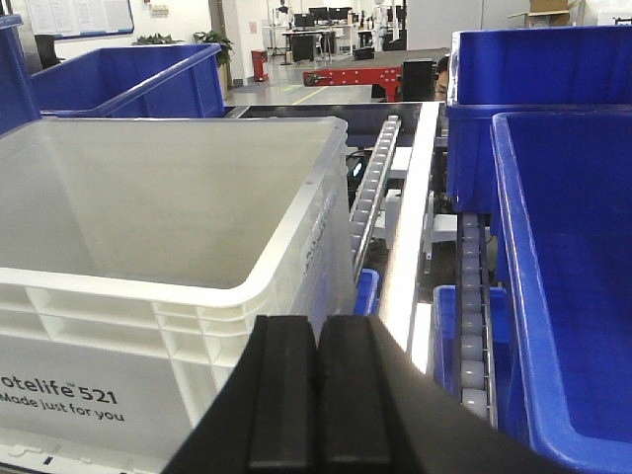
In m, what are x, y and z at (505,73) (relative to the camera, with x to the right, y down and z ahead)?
(0.417, -0.329, 1.079)

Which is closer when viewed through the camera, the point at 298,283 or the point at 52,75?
the point at 298,283

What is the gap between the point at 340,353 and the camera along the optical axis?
10.1 centimetres

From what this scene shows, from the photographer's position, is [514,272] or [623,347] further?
[623,347]

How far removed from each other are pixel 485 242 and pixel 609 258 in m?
0.152

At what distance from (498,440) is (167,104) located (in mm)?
1047

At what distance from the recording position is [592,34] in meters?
0.983

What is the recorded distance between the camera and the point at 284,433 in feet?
0.259

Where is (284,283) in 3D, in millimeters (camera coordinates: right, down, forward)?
(-20, 40, 323)

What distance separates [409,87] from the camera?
1817 millimetres

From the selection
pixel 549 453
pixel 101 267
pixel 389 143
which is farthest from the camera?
pixel 389 143

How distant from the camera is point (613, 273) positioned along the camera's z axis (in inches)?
23.77

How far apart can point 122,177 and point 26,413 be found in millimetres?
292

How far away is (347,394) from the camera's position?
89 mm

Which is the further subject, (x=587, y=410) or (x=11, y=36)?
(x=11, y=36)

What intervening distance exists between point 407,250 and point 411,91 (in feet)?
4.235

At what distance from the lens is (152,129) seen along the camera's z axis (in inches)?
21.96

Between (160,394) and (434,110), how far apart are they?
39.60 inches

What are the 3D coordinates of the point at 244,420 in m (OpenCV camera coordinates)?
(-0.012, 0.033, 0.082)

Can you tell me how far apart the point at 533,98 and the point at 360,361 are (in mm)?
1120

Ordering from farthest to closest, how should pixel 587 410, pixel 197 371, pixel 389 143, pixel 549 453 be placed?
pixel 389 143 → pixel 587 410 → pixel 197 371 → pixel 549 453

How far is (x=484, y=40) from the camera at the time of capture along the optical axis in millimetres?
1054

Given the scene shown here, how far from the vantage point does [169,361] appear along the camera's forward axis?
0.312m
